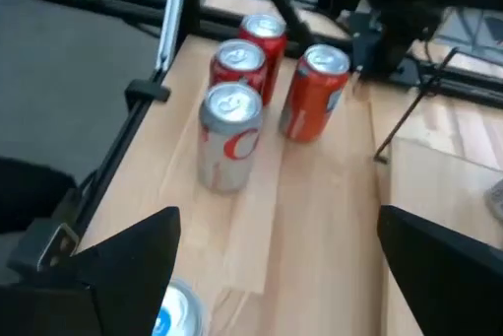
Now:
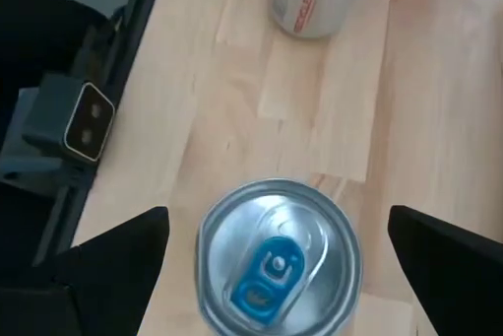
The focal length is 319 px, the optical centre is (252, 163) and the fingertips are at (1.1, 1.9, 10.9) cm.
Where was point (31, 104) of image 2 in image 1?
[16, 242]
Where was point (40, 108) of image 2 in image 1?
[24, 243]
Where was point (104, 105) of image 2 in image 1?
[71, 239]
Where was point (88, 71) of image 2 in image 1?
[64, 215]
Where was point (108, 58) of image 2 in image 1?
[79, 206]
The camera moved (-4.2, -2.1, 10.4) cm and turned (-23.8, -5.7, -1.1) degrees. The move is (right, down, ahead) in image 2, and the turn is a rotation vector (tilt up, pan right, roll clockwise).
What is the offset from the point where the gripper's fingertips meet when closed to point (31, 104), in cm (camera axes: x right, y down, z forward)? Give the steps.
Same point in image 1: (16, 242)
Lens distortion: small
Without the rotation = (16, 242) rotated by (23.8, 5.7, 1.1) degrees = (64, 103)
Shift in x = 64 - 31 = 33 px
Pixels from centre = 64 - 252 = -188 px
Depth = (focal length · move right - pixels from centre · move ahead) / shift = (319 · (-4.2) - (-188) · 10.4) / 33 = (-1339.8 - (-1955.2)) / 33 = 615.4 / 33 = 18.6 cm
Right of the camera ≈ -13.1 cm
Down from the camera ≈ -3.5 cm
Offset = (right, down, depth) - fingertips = (-13.1, -3.5, 18.6) - (1.1, 1.9, 10.9) = (-14.2, -5.4, 7.7) cm
Would closing now pinch that exact spot? no
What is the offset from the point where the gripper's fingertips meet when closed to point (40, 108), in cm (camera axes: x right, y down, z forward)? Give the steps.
Same point in image 1: (24, 243)
Lens distortion: small
Without the rotation = (24, 243) rotated by (23.8, 5.7, 1.1) degrees = (71, 104)
Shift in x = 71 - 40 = 31 px
Pixels from centre = 71 - 252 = -181 px
Depth = (focal length · move right - pixels from centre · move ahead) / shift = (319 · (-4.2) - (-181) · 10.4) / 31 = (-1339.8 - (-1882.4)) / 31 = 542.6 / 31 = 17.5 cm
Right of the camera = (x - centre x) · depth / focal length = (40 - 252) · 17.5 / 319 = -11.6 cm
Down from the camera = (y - centre y) · depth / focal length = (108 - 163) · 17.5 / 319 = -3.0 cm
Offset = (right, down, depth) - fingertips = (-11.6, -3.0, 17.5) - (1.1, 1.9, 10.9) = (-12.7, -4.9, 6.6) cm
Would closing now pinch that exact spot? no
